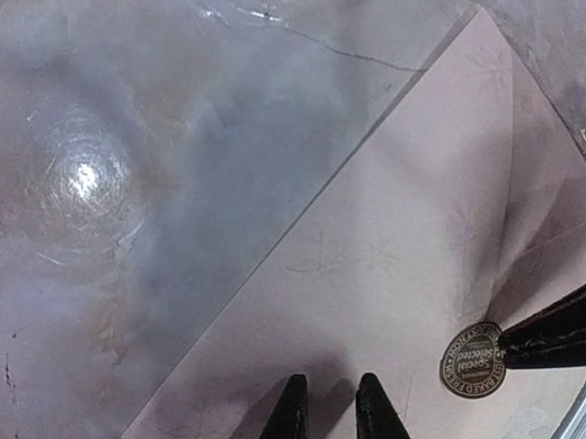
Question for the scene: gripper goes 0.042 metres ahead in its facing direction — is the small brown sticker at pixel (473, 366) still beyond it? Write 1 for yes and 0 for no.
0
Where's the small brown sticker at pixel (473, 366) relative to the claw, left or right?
right
